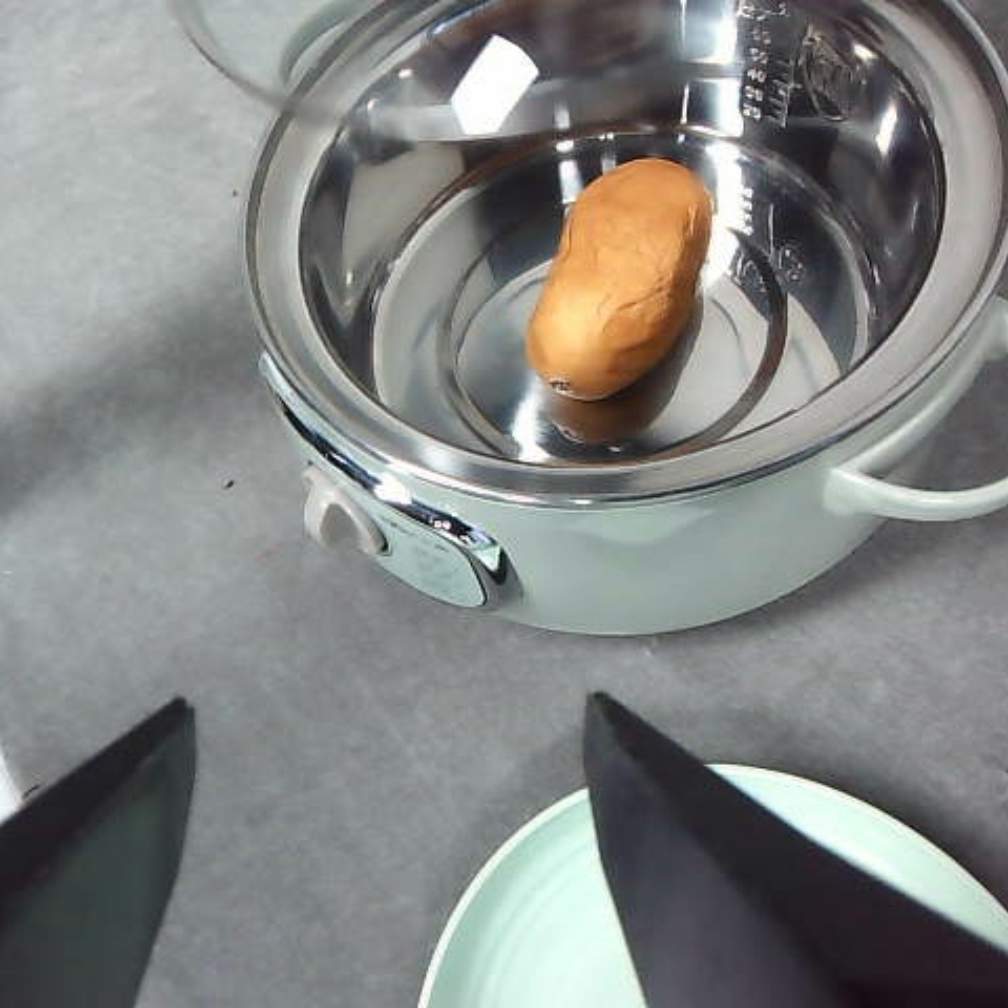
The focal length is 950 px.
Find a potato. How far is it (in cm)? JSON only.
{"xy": [620, 276], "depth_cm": 32.4}
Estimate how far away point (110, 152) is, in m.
0.560
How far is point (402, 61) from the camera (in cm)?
36.5
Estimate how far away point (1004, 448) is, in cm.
37.0
